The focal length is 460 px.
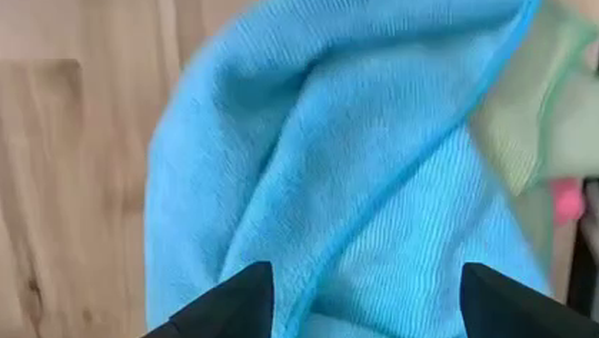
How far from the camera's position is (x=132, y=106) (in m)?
0.231

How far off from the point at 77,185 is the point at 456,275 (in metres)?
0.182

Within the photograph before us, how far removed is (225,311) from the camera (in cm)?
7.7

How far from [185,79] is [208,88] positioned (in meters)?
0.011

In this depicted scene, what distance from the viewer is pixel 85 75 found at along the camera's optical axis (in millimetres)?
225

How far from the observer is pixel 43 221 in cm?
23.3

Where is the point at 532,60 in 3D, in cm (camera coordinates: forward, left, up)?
(20.4, -10.5, 4.8)

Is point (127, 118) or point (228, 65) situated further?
point (127, 118)

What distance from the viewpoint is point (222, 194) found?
0.184 meters

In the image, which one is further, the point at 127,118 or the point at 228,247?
the point at 127,118

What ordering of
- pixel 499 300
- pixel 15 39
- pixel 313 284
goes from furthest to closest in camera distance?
1. pixel 15 39
2. pixel 313 284
3. pixel 499 300

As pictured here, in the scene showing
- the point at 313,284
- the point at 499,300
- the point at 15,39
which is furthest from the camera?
the point at 15,39

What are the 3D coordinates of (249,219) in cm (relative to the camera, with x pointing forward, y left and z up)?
(17.6, 1.9, -1.9)

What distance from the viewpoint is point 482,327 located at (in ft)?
0.293

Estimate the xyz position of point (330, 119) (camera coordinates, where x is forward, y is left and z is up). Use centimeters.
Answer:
(17.4, -1.2, 1.8)

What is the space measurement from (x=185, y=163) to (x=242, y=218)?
0.104ft

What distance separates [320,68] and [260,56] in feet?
0.077

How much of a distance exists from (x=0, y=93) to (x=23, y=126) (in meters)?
0.017

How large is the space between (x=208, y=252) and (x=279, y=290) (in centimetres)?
3.8

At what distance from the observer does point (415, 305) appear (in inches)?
7.18

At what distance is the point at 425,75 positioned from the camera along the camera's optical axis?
17.8 centimetres

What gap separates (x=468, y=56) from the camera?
0.598ft
